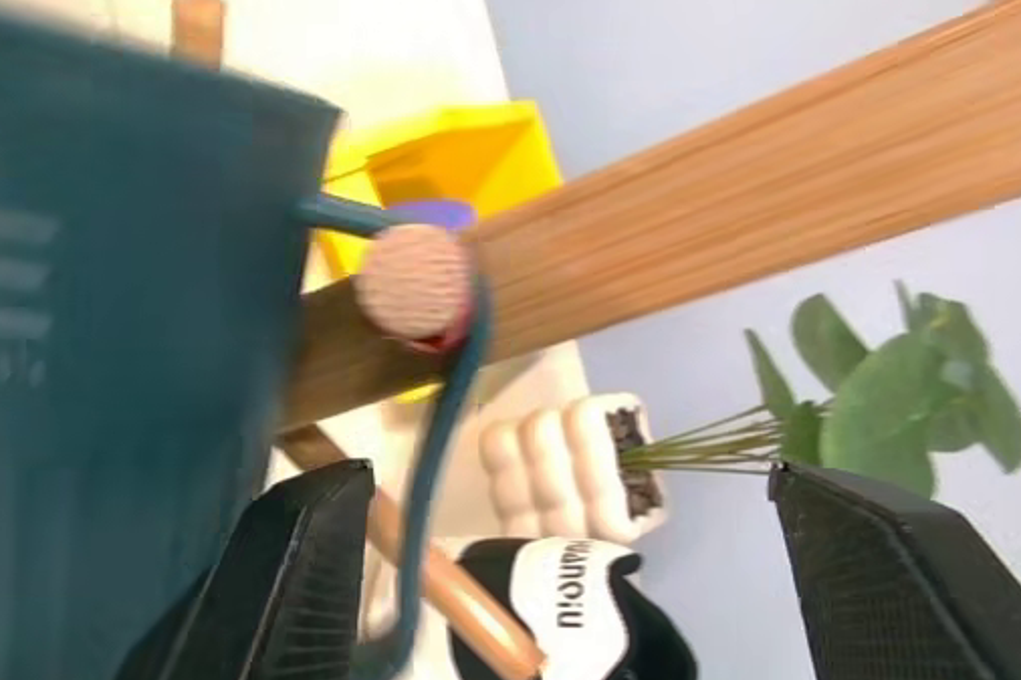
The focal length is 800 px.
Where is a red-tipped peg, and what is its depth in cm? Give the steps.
Position in the image: (416, 281)
Opposite edges: (395, 338), (433, 225)
Span in the image = sqrt((433 - 395)**2 + (338 - 225)**2) = 119 px
Actual span ~ 1.7 cm
Depth = focal length * actual span / span in the image = 800 * 1.7 / 119 = 11.4 cm
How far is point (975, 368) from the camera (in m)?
0.413
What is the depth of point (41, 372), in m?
0.087
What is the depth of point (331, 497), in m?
0.083
